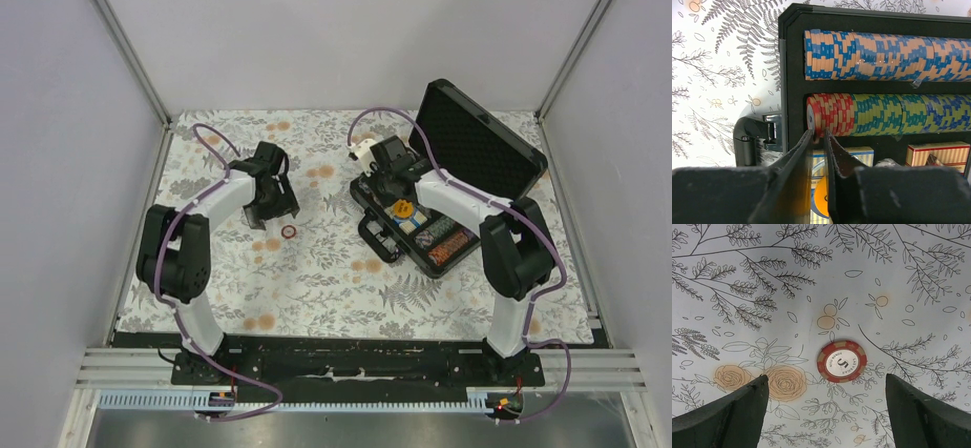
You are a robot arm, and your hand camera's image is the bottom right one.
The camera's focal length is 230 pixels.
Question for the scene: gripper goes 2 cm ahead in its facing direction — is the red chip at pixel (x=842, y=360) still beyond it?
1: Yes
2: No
1
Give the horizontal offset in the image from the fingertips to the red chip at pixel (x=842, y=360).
1.2 cm right
